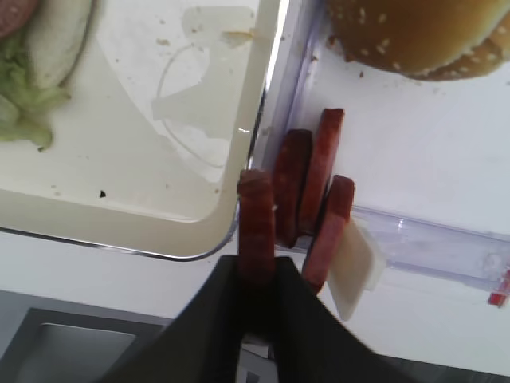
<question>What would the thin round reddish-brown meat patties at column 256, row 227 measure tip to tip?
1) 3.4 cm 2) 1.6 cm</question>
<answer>1</answer>
